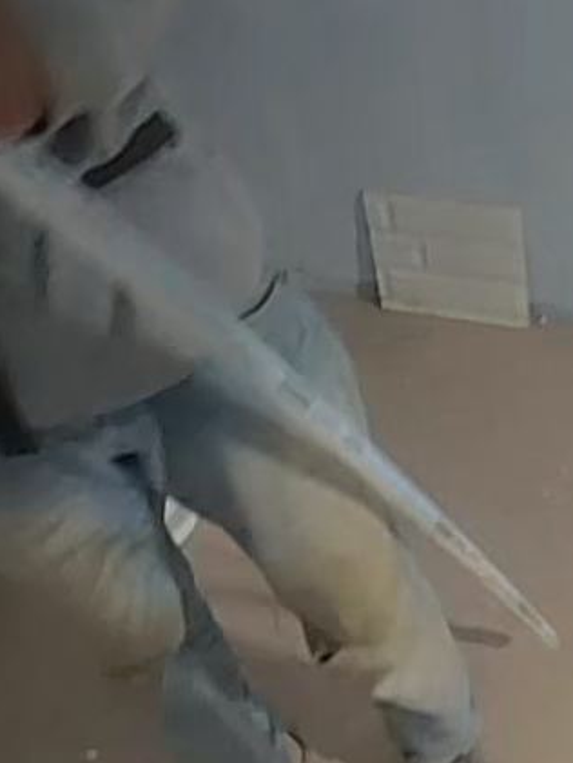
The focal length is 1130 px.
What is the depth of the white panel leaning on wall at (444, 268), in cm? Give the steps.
Endpoints: (365, 248), (528, 268)
Real size ≈ 27.0 cm
Size in the image = √((528 − 365)² + (268 − 248)²) = 164 px
Distance = focal length × real size / size in the image = 1130 × 27.0 / 164 = 186.0 cm
